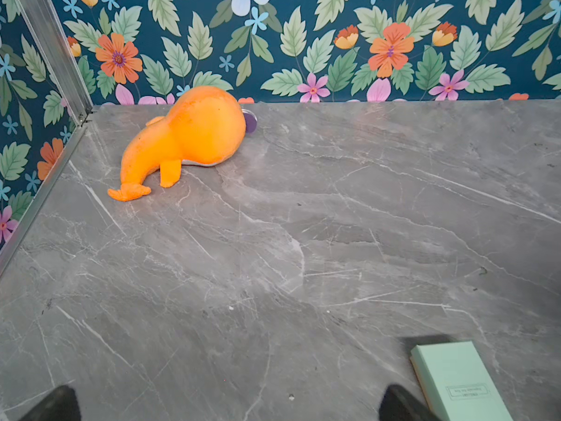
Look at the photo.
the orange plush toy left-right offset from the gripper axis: 51 millimetres left
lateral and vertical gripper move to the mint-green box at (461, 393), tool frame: 191 millimetres right, then 151 millimetres down
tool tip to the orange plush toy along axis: 383 millimetres
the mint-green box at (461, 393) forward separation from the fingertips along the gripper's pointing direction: 113 millimetres
